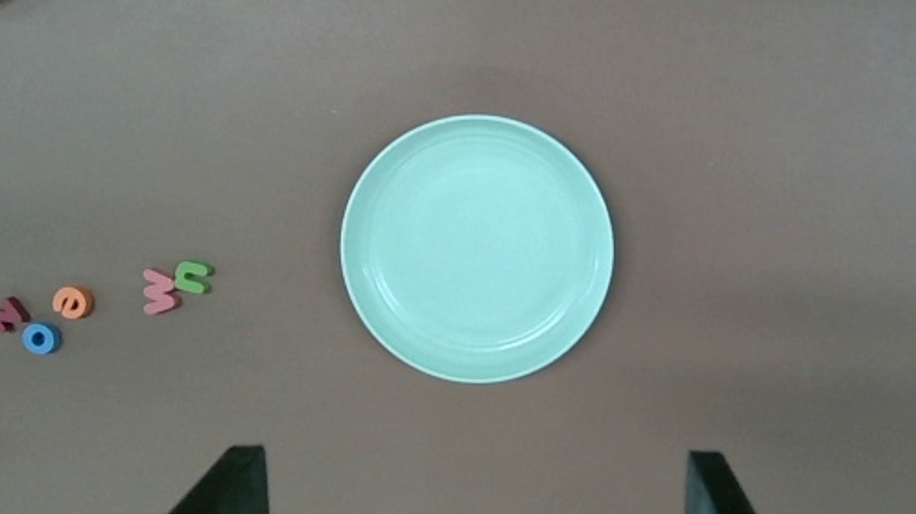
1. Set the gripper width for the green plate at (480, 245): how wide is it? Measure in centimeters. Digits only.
20.0
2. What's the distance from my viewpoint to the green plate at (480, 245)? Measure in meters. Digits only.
0.539
